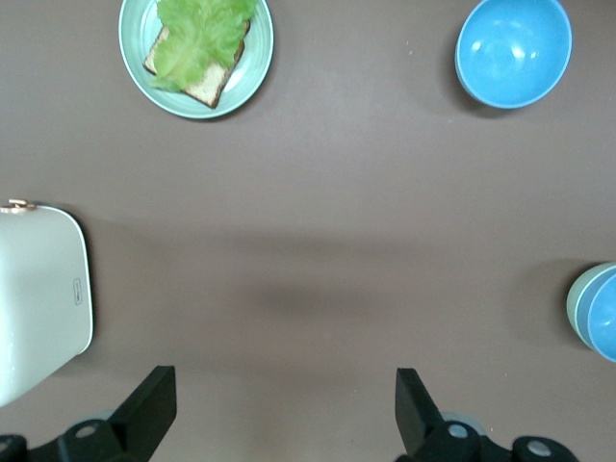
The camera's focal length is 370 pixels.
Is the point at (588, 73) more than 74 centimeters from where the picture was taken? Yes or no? No
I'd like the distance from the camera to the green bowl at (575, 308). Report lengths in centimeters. The green bowl at (575, 308) is at a depth of 51.5 centimeters.
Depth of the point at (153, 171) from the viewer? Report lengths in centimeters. The point at (153, 171) sits 53.1 centimeters from the camera.
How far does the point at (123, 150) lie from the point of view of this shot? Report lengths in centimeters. Along the camera's viewing axis, the point at (123, 150) is 52.7 centimeters out.
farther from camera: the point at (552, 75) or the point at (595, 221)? Of the point at (552, 75) and the point at (595, 221), the one with the larger depth is the point at (595, 221).
